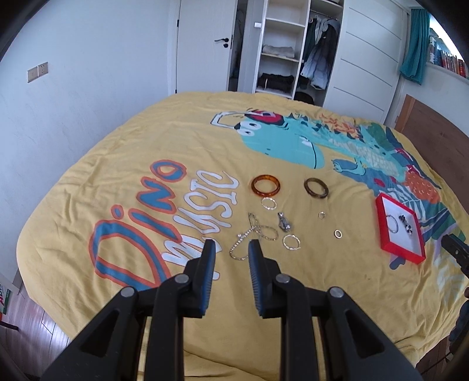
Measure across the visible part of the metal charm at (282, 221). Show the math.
Real size ≈ 4.6 cm
Endpoints: (277, 214), (288, 231)
Size in pixels = √((288 - 277)² + (231 - 214)²) = 20 px
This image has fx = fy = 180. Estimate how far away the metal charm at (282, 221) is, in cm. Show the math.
Distance from the camera = focal length · real size / size in pixels = 180 · 4.6 / 20 = 41.4 cm
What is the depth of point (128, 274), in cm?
25.6
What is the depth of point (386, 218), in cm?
37.1
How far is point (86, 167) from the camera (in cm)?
45.6
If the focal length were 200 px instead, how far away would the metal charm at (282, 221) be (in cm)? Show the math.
Distance from the camera = focal length · real size / size in pixels = 200 · 4.6 / 20 = 46.0 cm
